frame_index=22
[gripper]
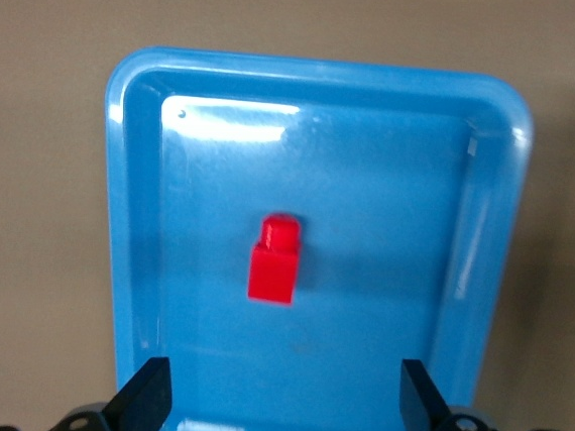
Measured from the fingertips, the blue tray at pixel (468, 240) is 16.8 centimeters away.
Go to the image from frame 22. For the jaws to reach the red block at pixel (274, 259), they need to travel 1.4 centimeters left, 3.8 centimeters up and 9.7 centimeters forward.
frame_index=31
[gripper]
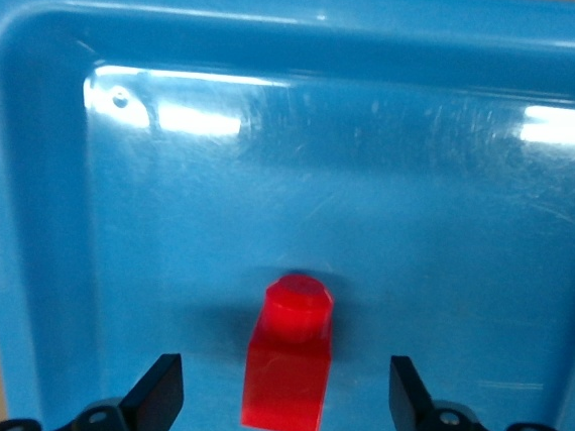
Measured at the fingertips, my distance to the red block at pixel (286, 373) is 2.4 centimeters.
